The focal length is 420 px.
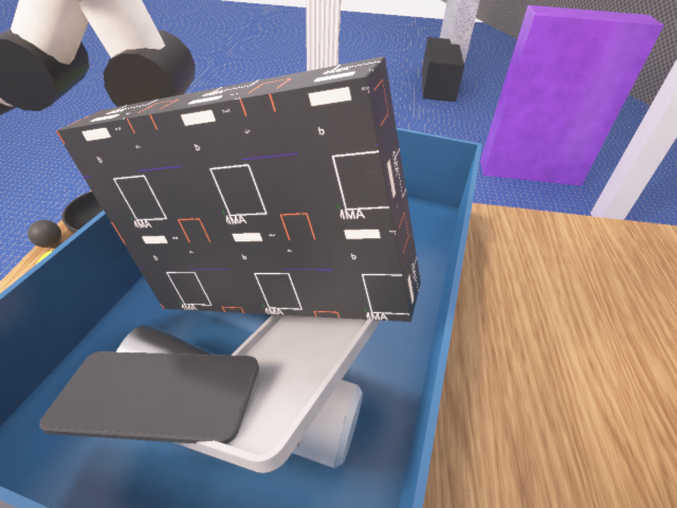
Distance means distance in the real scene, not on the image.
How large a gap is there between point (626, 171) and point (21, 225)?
8.193ft

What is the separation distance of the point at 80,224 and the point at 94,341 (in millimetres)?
218

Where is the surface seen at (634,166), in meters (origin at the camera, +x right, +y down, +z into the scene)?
(1.186, -0.350, 1.705)

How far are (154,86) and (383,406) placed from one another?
0.492 metres

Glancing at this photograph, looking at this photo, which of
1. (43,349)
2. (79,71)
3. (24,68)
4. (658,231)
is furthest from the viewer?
(658,231)

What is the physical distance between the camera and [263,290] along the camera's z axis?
1.340ft

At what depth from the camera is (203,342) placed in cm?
49.8

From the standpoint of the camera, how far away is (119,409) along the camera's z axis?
0.329 meters

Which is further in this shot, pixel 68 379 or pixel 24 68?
pixel 24 68

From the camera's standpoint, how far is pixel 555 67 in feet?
5.916

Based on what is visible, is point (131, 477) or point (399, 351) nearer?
point (131, 477)

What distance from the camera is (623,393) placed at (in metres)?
0.480

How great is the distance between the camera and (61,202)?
1.879m

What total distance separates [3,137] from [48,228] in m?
2.254

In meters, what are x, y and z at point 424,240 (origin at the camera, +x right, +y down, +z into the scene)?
(0.132, -0.020, 0.649)

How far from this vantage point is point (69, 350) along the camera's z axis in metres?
0.479

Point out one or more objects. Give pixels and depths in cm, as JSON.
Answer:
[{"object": "tray", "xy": [289, 384], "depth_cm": 34.7}, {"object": "box", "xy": [261, 195], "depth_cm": 34.1}, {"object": "phone", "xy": [154, 397], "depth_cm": 33.5}, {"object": "ball", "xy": [44, 233], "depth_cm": 58.6}]

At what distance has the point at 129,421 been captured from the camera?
1.048 ft
